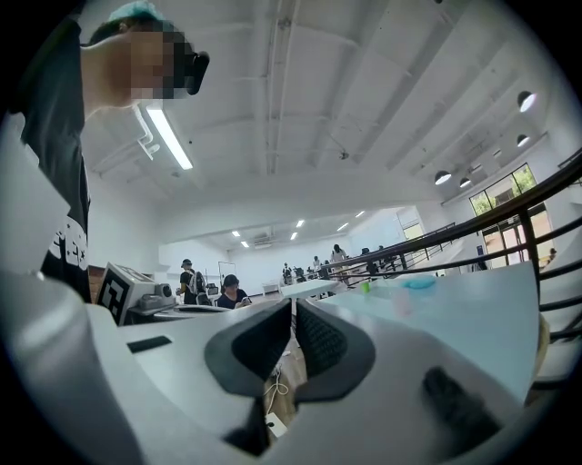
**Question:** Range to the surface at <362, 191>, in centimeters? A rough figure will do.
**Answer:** 381 cm.

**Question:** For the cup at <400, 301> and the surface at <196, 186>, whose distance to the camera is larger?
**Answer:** The surface at <196, 186>.

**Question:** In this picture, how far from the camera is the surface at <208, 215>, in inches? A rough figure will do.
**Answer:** 113 in.

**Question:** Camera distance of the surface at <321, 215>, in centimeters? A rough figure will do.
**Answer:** 336 cm.

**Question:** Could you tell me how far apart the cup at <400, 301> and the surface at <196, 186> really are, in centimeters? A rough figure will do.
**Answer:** 374 cm.

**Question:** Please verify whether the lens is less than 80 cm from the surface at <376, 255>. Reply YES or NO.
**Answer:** NO.

